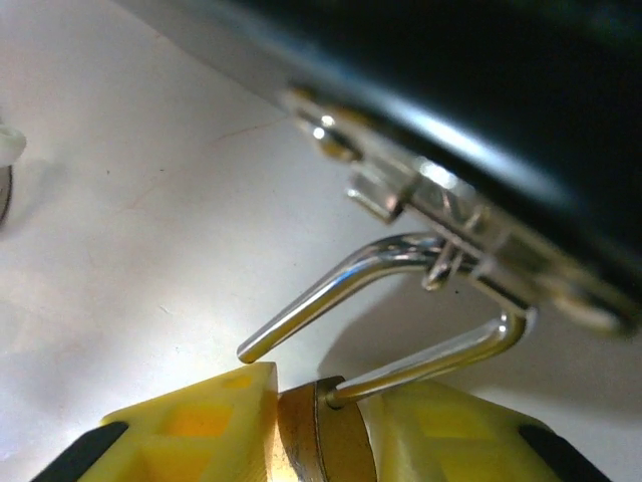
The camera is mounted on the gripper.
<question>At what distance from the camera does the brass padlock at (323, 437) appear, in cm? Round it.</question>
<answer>around 8 centimetres</answer>
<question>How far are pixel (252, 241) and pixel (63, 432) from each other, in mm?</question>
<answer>around 103 millimetres</answer>
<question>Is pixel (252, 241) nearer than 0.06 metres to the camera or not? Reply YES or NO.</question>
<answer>NO</answer>
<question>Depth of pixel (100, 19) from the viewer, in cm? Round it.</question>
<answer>around 14 centimetres</answer>
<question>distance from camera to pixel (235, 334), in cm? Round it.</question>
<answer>around 12 centimetres</answer>
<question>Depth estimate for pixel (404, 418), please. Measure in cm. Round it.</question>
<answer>around 7 centimetres</answer>
